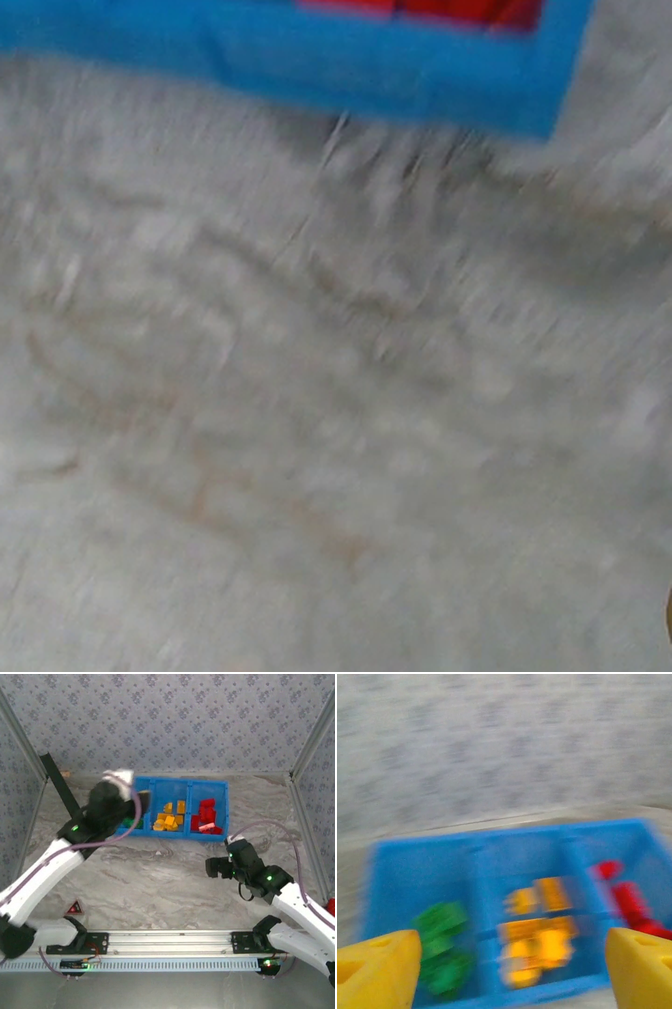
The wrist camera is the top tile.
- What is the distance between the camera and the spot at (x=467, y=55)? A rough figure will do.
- About 20 centimetres
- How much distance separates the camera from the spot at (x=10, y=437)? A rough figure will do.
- About 25 centimetres
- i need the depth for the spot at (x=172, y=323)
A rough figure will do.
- About 25 centimetres
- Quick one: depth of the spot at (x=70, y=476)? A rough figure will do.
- About 24 centimetres
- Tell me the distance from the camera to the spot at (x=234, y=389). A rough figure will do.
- About 24 centimetres
